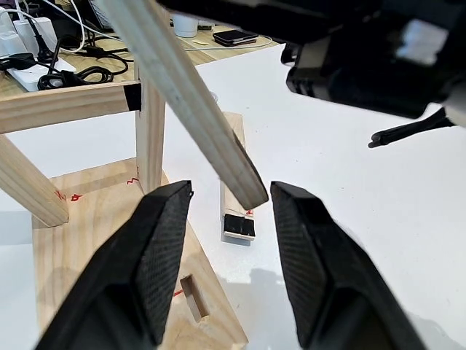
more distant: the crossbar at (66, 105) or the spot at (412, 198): The spot at (412, 198).
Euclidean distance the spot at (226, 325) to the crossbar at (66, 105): 21.3 cm.
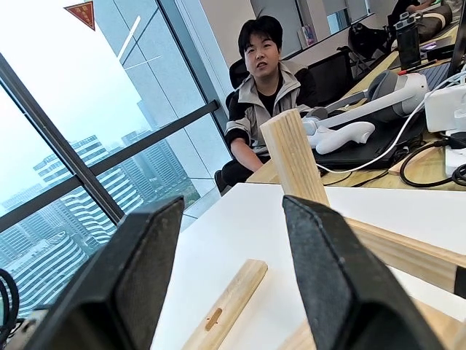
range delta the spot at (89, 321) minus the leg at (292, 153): -15.5 cm.
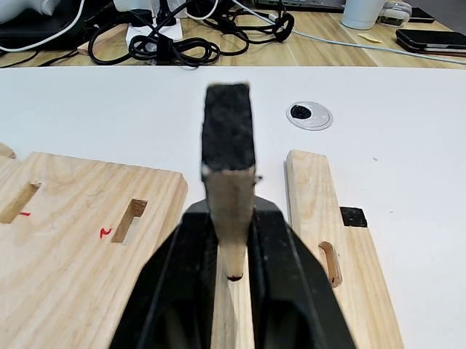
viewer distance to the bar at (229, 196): 5.8 cm.
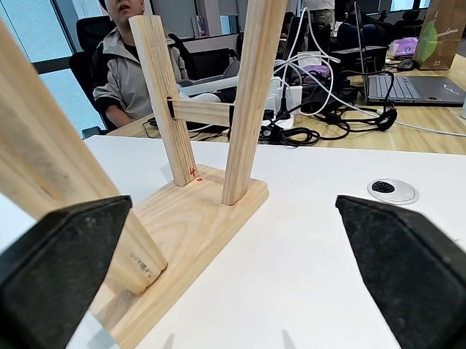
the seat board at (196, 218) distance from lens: 26.2 cm.
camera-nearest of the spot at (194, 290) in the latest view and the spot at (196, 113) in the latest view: The spot at (194, 290) in the latest view.
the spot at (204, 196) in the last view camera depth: 30.1 cm.
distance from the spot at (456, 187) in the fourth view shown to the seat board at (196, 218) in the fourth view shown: 33.8 cm.
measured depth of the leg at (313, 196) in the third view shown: 18.5 cm.
